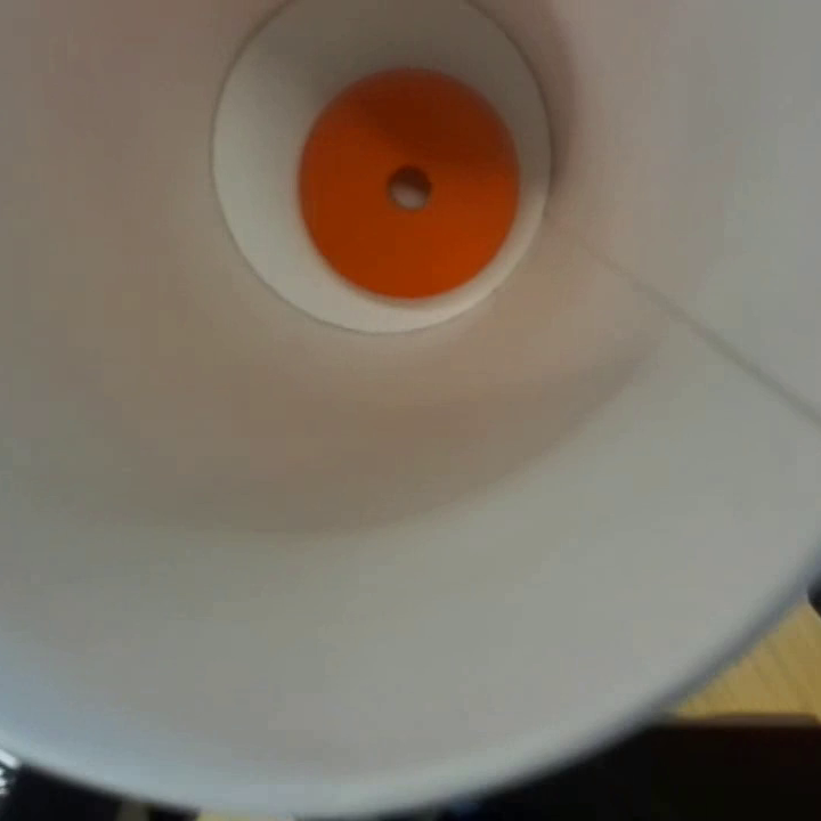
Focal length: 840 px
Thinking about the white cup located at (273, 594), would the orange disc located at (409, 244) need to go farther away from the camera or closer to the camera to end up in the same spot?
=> Closer
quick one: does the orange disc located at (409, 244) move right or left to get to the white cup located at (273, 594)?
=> Left
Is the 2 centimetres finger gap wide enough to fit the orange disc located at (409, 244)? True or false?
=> False
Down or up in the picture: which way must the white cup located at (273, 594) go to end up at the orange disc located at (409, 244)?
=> Up
